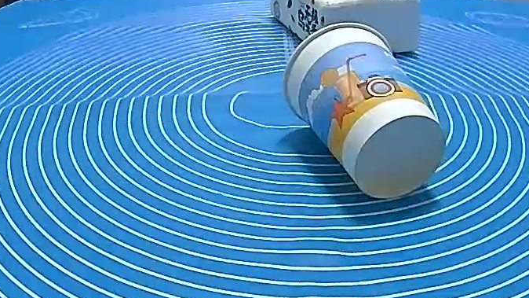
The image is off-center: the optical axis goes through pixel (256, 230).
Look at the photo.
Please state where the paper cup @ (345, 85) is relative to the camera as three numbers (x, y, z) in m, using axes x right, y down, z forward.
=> 0.045, -0.059, 0.280
